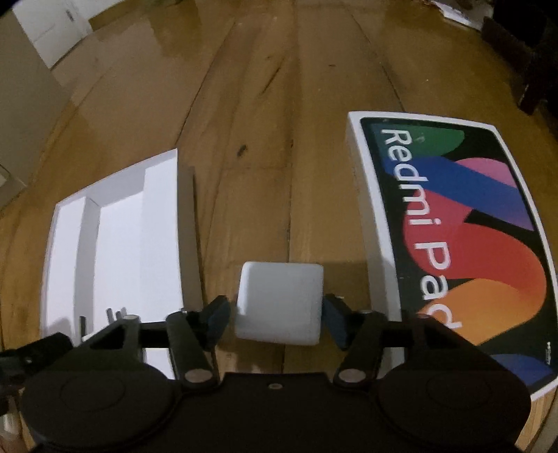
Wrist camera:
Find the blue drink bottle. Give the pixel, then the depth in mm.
not in this picture
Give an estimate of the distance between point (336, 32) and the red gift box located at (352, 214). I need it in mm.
no red gift box in this image
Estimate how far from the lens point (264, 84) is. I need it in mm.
292 millimetres
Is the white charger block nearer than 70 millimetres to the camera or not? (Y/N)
N
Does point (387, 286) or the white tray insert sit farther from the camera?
the white tray insert
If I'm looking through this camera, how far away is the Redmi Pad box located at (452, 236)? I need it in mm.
139 millimetres
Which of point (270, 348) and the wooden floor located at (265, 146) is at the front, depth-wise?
point (270, 348)
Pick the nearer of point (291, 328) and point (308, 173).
point (291, 328)
